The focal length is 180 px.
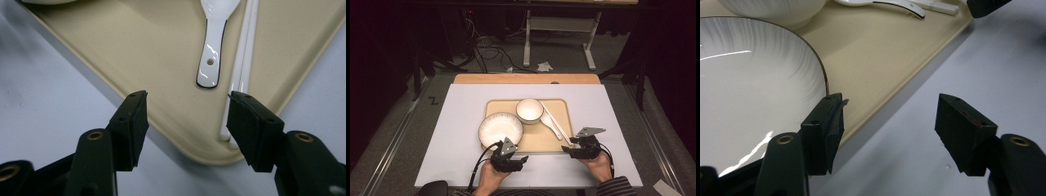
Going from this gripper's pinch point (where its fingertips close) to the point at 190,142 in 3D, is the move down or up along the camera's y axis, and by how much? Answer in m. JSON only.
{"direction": "down", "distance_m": 0.034}

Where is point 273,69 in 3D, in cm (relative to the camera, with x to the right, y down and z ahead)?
(11.0, -3.2, 19.1)

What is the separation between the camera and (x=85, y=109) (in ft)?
0.635

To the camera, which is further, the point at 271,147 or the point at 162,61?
the point at 162,61

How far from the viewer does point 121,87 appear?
0.193m

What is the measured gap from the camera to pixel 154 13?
0.727 ft

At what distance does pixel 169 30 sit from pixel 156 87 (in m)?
0.076

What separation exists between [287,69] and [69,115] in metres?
0.243

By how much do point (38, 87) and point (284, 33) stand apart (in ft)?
0.959

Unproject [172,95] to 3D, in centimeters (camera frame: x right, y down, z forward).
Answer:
(0.0, -0.3, 18.9)

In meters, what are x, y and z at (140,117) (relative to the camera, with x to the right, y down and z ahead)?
(-0.016, 0.009, 0.088)

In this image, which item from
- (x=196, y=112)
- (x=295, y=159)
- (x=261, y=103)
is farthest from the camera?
(x=196, y=112)

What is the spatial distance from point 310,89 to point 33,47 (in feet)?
1.059

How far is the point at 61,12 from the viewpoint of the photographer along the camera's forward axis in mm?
231

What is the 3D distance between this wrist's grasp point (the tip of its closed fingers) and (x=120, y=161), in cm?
5.1

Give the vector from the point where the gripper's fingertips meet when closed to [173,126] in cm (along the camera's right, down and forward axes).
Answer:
(-0.8, 2.0, 6.4)

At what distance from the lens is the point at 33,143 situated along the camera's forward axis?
7.25 inches

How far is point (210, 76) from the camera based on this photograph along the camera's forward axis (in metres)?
0.186

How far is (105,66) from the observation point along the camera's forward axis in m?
0.205

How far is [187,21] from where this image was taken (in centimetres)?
21.7

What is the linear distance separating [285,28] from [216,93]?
11.5 centimetres

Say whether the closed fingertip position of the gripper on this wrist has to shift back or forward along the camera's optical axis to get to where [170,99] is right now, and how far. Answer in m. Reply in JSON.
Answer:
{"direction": "forward", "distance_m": 0.075}

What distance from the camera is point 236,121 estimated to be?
9.1cm

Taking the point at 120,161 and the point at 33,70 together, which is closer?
the point at 120,161

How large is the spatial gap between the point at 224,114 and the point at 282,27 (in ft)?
0.424

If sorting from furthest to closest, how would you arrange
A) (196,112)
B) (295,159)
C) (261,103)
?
(196,112), (261,103), (295,159)
